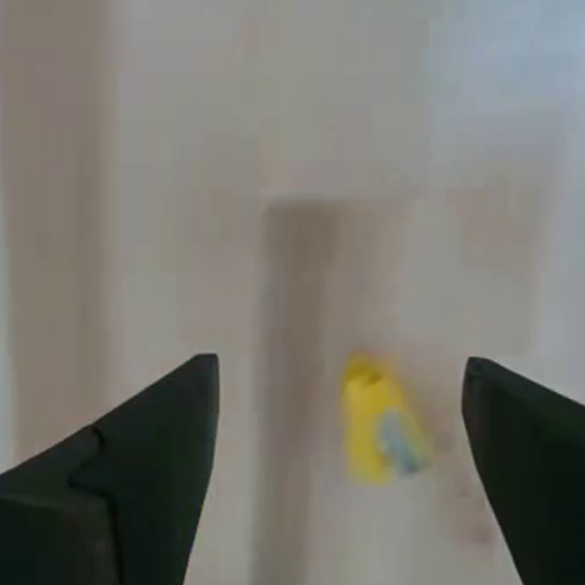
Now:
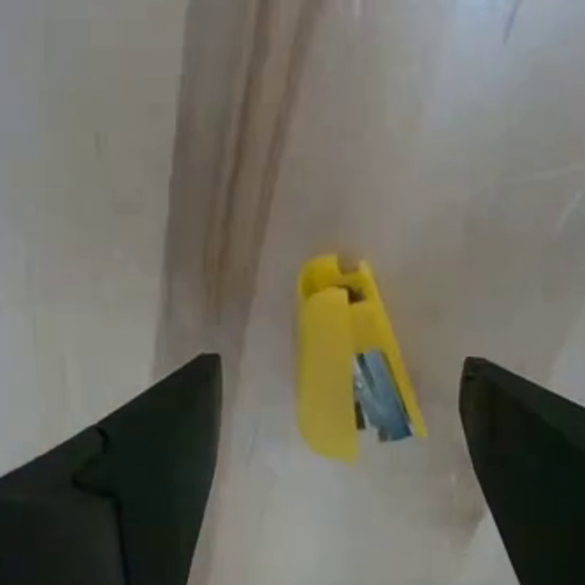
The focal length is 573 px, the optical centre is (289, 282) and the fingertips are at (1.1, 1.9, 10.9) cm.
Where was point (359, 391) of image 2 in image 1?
[379, 435]
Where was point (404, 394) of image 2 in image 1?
[419, 440]
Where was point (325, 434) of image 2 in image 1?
[364, 472]
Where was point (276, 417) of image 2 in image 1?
[333, 463]
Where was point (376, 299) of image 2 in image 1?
[387, 378]
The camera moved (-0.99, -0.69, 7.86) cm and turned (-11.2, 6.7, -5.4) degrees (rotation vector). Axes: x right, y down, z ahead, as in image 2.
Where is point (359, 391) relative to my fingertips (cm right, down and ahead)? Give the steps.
In image 1: (379, 435)
Lens distortion: small
With the camera's turn undone = (379, 435) rotated by (11.2, -6.7, 5.4) degrees = (300, 323)
Parallax in y = 323 - 391 = -68 px
Pixels from centre = 323 - 282 = 41 px
Depth = (focal length * move down - pixels from centre * move ahead) / parallax = (573 * (-0.69) - 41 * 7.86) / (-68) = (-395.37 - 322.26) / (-68) = -717.63 / (-68) = 10.6 cm
Right of the camera = (x - centre x) * depth / focal length = (359 - 289) * 10.6 / 573 = 1.3 cm
Down from the camera = (y - centre y) * depth / focal length = (391 - 282) * 10.6 / 573 = 2.0 cm
Offset = (right, down, depth) - fingertips = (1.3, 2.0, 10.6) - (1.1, 1.9, 10.9) = (0.2, 0.1, -0.3) cm
Between the fingers? yes
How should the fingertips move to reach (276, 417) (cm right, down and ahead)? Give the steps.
In image 1: (333, 463)
Lens distortion: small
With the camera's turn undone = (333, 463) rotated by (11.2, -6.7, 5.4) degrees = (254, 346)
Parallax in y = 346 - 417 = -71 px
Pixels from centre = 346 - 282 = 64 px
Depth = (focal length * move down - pixels from centre * move ahead) / parallax = (573 * (-0.69) - 64 * 7.86) / (-71) = (-395.37 - 503.04) / (-71) = -898.41 / (-71) = 12.7 cm
Right of the camera = (x - centre x) * depth / focal length = (276 - 289) * 12.7 / 573 = -0.3 cm
Down from the camera = (y - centre y) * depth / focal length = (417 - 282) * 12.7 / 573 = 3.0 cm
Offset = (right, down, depth) - fingertips = (-0.3, 3.0, 12.7) - (1.1, 1.9, 10.9) = (-1.4, 1.1, 1.8) cm
Between the fingers? maybe
